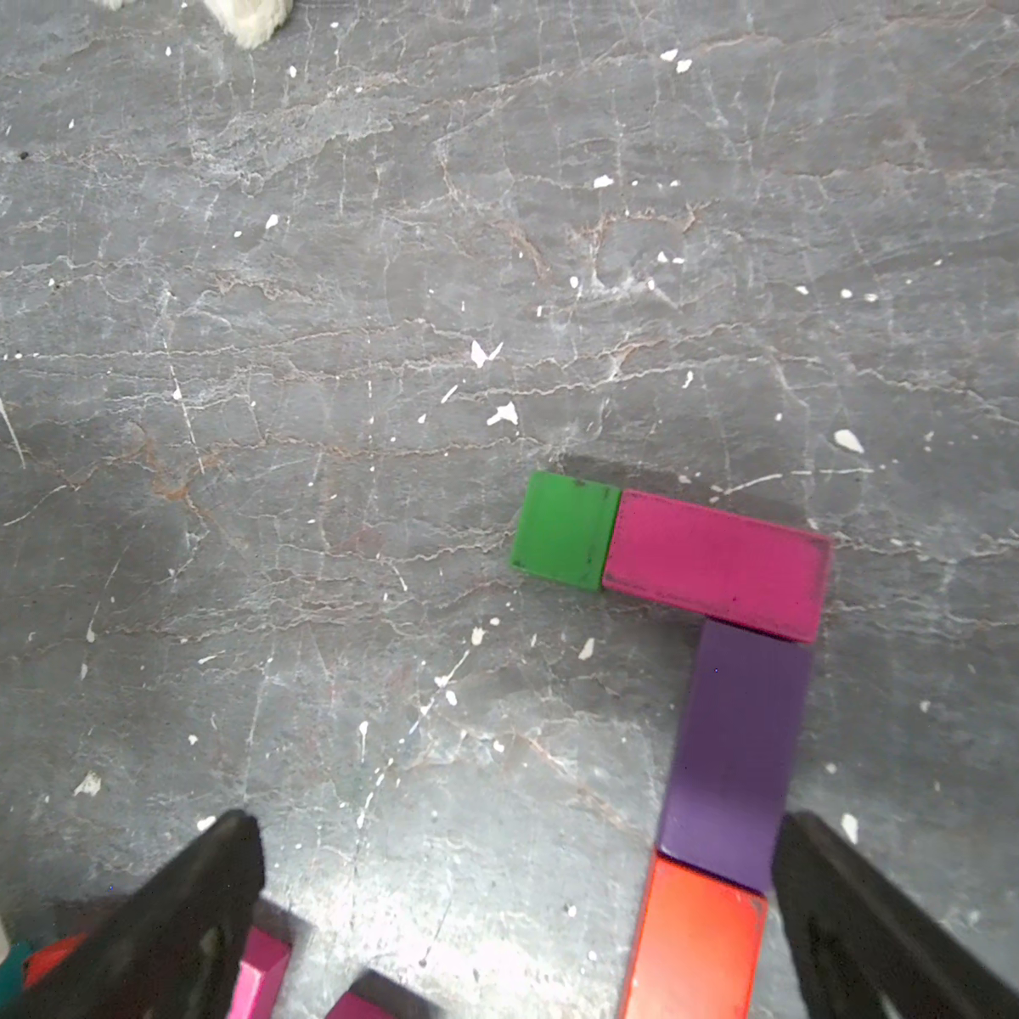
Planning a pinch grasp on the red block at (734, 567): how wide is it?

around 2.8 centimetres

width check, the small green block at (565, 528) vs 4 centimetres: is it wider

no

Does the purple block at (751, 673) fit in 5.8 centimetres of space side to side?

yes

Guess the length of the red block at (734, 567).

around 6.1 centimetres

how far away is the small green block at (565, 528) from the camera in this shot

around 17.5 centimetres

